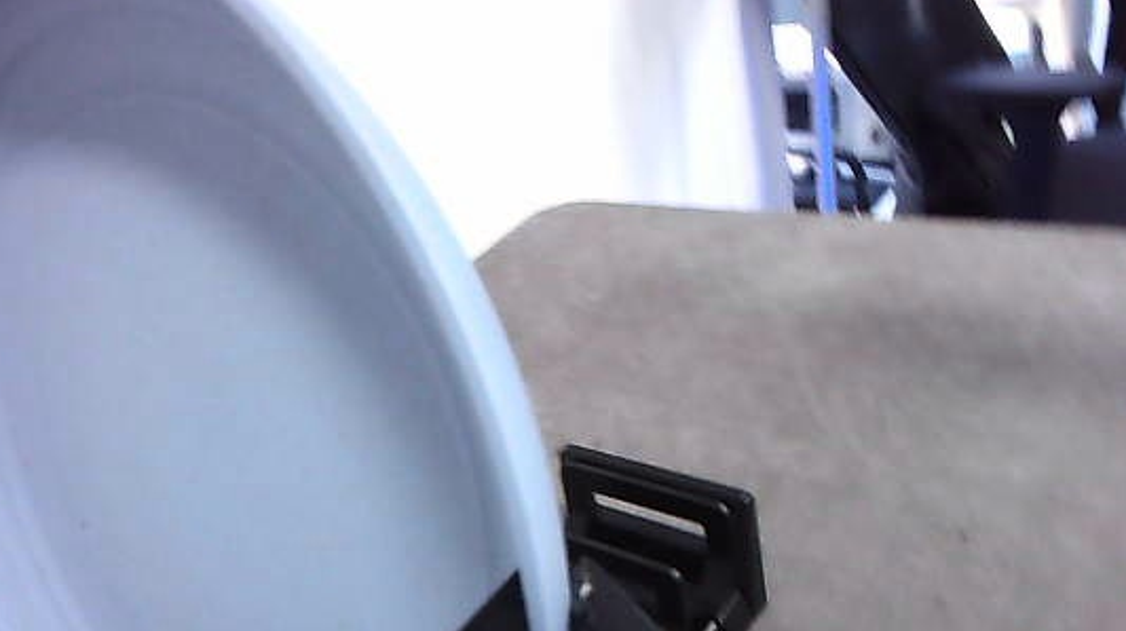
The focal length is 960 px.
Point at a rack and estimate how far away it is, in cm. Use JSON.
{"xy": [679, 537], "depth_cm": 52.3}
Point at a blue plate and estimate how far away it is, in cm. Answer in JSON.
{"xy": [182, 421], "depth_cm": 17.6}
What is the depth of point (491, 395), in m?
0.102
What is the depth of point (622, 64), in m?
1.151
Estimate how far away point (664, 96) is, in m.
1.239
